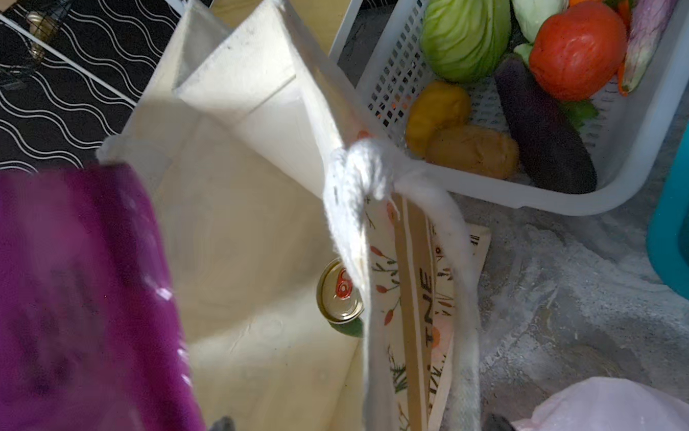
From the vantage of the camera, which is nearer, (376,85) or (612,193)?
(612,193)

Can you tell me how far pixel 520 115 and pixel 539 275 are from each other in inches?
5.62

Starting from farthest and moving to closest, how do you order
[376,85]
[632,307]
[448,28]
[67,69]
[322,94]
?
1. [67,69]
2. [376,85]
3. [448,28]
4. [632,307]
5. [322,94]

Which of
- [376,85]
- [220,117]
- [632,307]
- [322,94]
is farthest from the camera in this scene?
[376,85]

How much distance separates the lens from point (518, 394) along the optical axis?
0.279 metres

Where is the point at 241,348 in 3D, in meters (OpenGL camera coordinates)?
(-0.085, -0.104, -0.280)

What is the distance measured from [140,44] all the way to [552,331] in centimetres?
74.9

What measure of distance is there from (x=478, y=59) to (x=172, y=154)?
0.982 feet

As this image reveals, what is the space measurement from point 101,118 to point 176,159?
1.690 ft

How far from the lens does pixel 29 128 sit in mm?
546

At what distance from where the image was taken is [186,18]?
197mm

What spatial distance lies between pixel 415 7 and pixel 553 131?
202 millimetres

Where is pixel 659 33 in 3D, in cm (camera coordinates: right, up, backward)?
(26.2, 14.0, -28.3)

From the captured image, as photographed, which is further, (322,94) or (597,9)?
(597,9)

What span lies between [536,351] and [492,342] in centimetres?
3.7

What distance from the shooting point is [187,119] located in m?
0.210

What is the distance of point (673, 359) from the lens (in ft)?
0.773

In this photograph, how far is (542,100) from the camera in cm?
31.8

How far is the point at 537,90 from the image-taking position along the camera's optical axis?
0.325 m

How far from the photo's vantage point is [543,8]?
1.116ft

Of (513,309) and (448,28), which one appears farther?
(448,28)

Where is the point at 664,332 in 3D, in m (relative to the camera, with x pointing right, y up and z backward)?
(0.244, -0.084, -0.244)

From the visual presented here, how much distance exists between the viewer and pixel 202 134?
0.723ft
